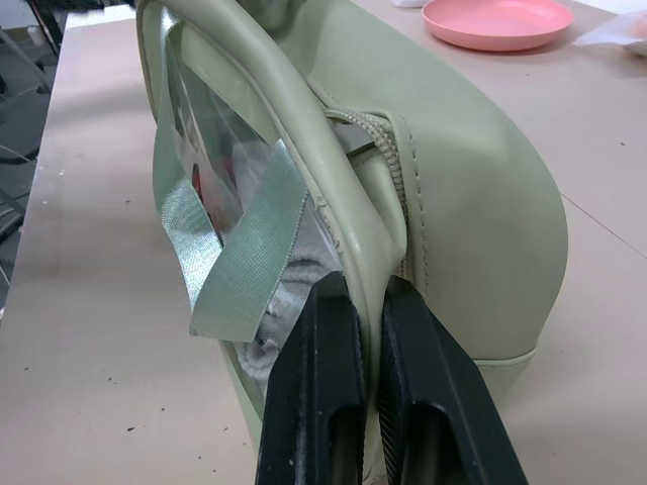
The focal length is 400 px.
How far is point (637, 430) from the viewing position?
16.7 cm

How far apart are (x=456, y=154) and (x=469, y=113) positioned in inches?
0.56

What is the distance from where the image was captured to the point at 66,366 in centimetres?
21.2

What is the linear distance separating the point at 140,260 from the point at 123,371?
0.082 meters

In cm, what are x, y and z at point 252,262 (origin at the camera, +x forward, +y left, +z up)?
(11.3, 1.9, -0.6)

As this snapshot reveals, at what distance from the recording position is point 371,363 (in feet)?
0.240

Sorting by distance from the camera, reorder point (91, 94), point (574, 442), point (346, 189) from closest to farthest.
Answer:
1. point (346, 189)
2. point (574, 442)
3. point (91, 94)

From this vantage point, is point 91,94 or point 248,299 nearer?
point 248,299

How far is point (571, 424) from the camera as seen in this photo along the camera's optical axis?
6.71 inches

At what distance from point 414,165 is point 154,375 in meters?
0.179

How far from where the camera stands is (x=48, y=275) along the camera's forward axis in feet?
0.858

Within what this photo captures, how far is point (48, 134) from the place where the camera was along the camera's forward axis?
398 millimetres

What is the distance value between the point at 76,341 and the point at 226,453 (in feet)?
0.374

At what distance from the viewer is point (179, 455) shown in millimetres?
177

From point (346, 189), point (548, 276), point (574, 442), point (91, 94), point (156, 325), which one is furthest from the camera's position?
point (91, 94)

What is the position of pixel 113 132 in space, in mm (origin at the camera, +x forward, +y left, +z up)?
(391, 203, 109)

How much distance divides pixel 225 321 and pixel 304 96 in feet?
0.248

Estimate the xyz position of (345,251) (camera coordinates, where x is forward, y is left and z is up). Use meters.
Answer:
(0.078, -0.005, -0.002)

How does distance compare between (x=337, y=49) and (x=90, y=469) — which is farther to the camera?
(x=90, y=469)

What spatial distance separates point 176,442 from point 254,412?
0.038 m

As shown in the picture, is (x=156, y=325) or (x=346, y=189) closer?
(x=346, y=189)

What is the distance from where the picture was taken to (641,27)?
1.421ft

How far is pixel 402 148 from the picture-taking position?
0.298 feet
